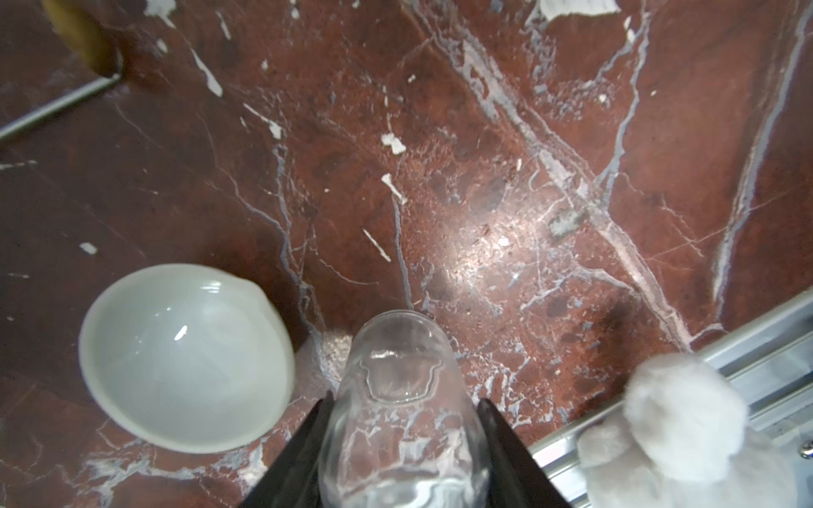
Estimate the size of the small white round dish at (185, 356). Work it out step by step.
Real span ≈ 6.7 cm
Edges: (186, 263), (186, 453)
Apparent span = 453 − 263 = 190 px
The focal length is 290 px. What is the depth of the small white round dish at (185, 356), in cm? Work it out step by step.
Distance from the camera = focal length × real span / apparent span = 290 × 6.7 / 190 = 10.2 cm
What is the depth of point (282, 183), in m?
0.103
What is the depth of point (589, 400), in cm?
13.7
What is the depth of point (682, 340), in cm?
13.1
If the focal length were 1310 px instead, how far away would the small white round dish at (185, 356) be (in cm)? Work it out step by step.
Distance from the camera = focal length × real span / apparent span = 1310 × 6.7 / 190 = 46.2 cm
